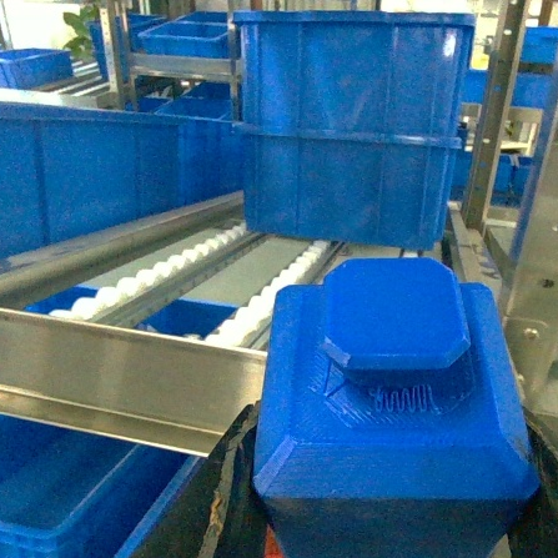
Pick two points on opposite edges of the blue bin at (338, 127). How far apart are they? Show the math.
True size ≈ 32.0 cm
Edge pixels: (244, 125), (456, 131)
Apparent size = √((456 − 244)² + (131 − 125)²) = 212 px
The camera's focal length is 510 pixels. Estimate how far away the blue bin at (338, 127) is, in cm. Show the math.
Depth = focal length × true size ÷ apparent size = 510 × 32.0 ÷ 212 = 77.0 cm
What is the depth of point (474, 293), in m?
0.094
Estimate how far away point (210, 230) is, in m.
0.898
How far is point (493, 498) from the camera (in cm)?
7.4
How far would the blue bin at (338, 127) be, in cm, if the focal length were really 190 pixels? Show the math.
Depth = focal length × true size ÷ apparent size = 190 × 32.0 ÷ 212 = 28.7 cm
